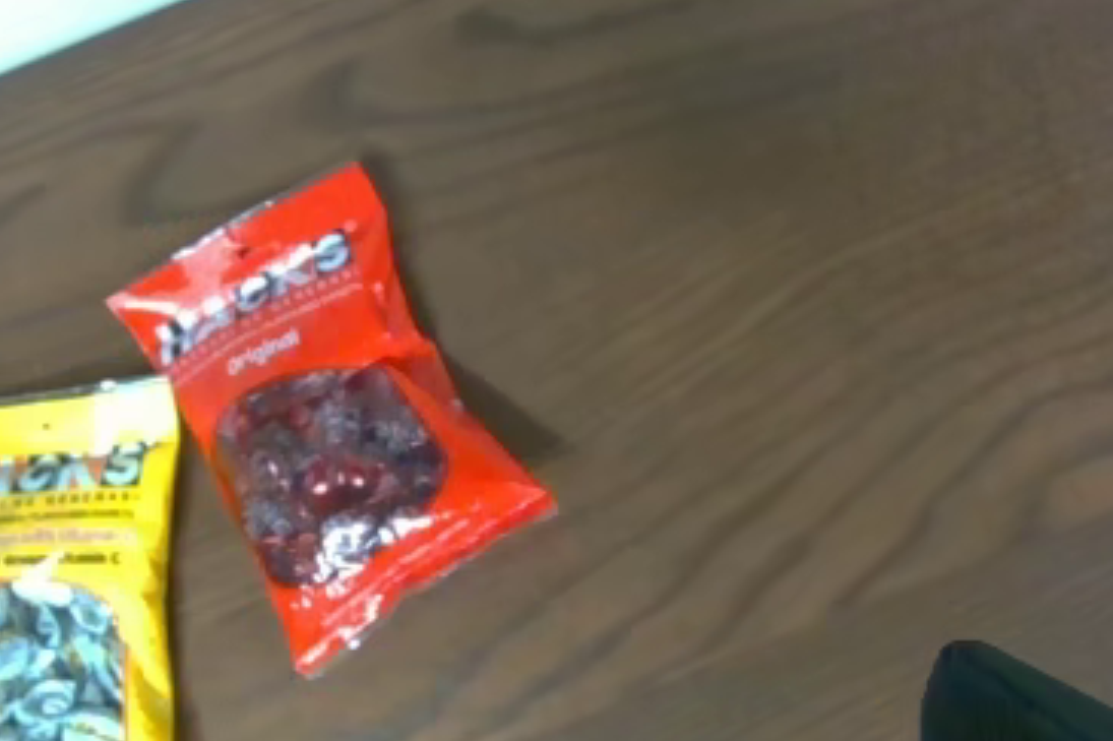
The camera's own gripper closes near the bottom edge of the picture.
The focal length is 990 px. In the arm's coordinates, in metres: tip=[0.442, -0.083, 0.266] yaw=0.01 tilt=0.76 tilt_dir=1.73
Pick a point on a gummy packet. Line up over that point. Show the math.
Gummy packet: at (370, 486)
Where the gripper would land: (535, 700)
Gap right in the image ≈ -0.055 m
Gap up in the image ≈ 0.072 m
Image right, in the arm's axes = (cos(yaw), sin(yaw)) = (cos(0.01), sin(0.01)) = (1.000, 0.010)
Image up, in the arm's axes = (-sin(yaw), cos(yaw)) = (-0.010, 1.000)
Move = gap right × image right + gap up × image up = -0.055 × (1.000, 0.010) + 0.072 × (-0.010, 1.000) = (-0.056, 0.071) m
Goal = tip + move = (0.442, -0.083) + (-0.056, 0.071) = (0.386, -0.012) m
Distance to move = √((-0.056)² + 0.071²) = 0.090 m
Lined up before moving (within 0.02 m)? 0.090 ≥ 0.02, so no
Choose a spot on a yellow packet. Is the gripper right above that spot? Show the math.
Yellow packet: at (47, 471)
Where the gripper would land: (535, 700)
Gap right in the image ≈ -0.184 m
Gap up in the image ≈ 0.081 m
Image right, in the arm's axes = (cos(yaw), sin(yaw)) = (cos(0.01), sin(0.01)) = (1.000, 0.010)
Image up, in the arm's axes = (-sin(yaw), cos(yaw)) = (-0.010, 1.000)
Move = gap right × image right + gap up × image up = -0.184 × (1.000, 0.010) + 0.081 × (-0.010, 1.000) = (-0.185, 0.079) m
Goal = tip + move = (0.442, -0.083) + (-0.185, 0.079) = (0.257, -0.004) m
Distance to move = √((-0.185)² + 0.079²) = 0.201 m
Lined up (within 0.02 m)? 0.201 ≥ 0.02, so no
